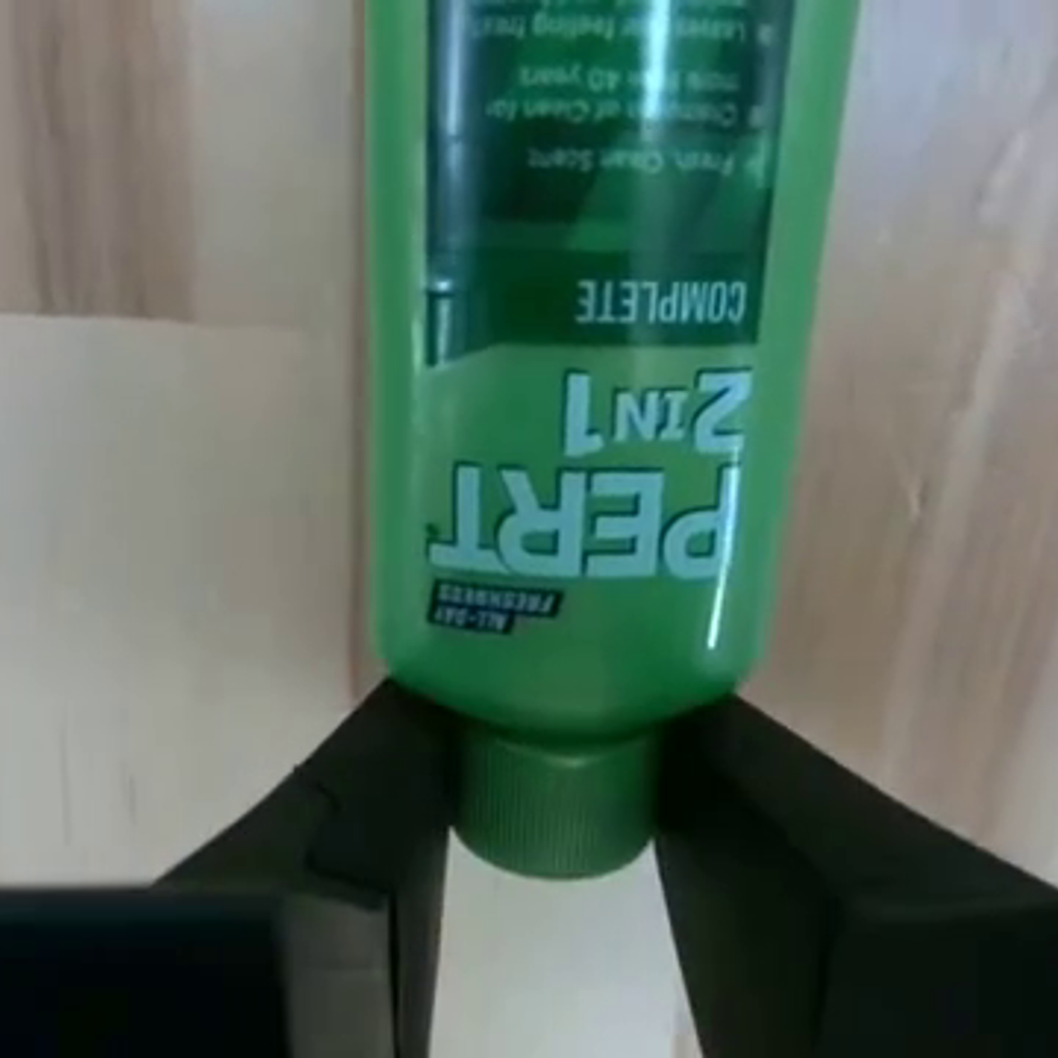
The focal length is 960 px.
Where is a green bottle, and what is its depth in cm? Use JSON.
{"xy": [583, 354], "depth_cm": 6.8}
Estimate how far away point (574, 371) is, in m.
0.07
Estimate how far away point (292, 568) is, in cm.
10.6
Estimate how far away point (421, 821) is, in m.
0.07
